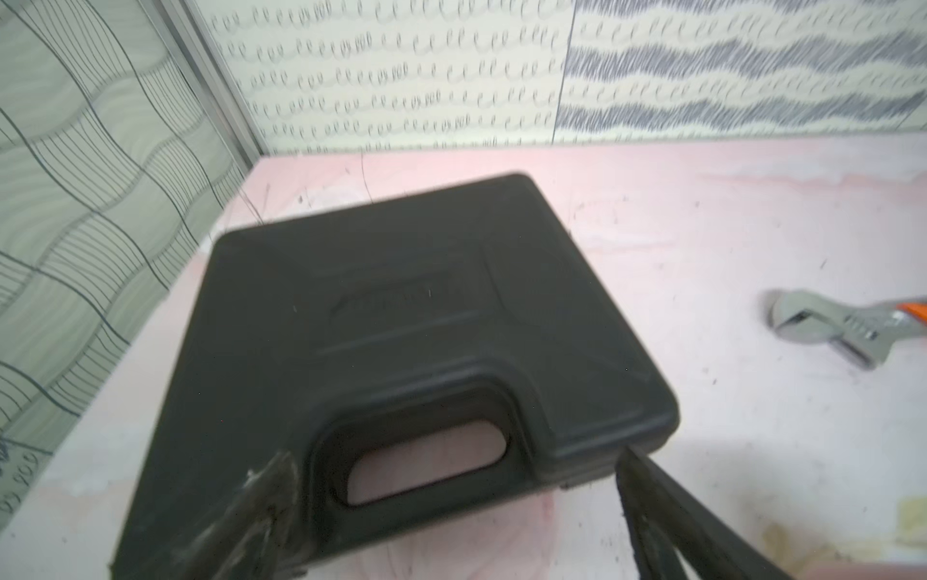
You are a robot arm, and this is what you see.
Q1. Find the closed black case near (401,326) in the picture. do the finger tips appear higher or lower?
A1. Lower.

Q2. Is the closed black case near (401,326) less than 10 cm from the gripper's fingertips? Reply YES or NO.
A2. YES.

